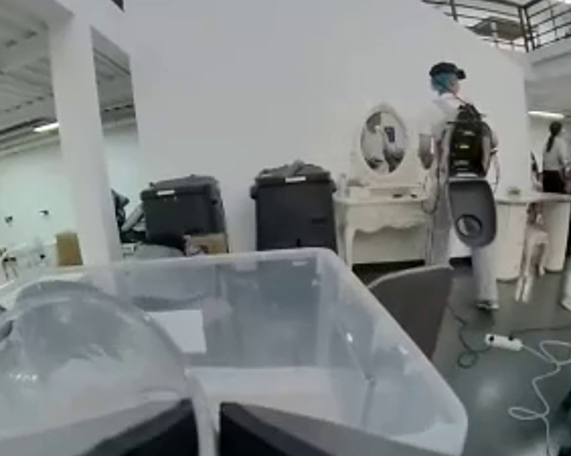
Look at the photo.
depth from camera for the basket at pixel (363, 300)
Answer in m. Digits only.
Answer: 0.35
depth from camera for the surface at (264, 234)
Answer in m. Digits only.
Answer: 2.21
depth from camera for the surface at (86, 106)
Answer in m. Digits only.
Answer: 1.73
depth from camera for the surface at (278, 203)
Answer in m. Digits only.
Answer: 2.10
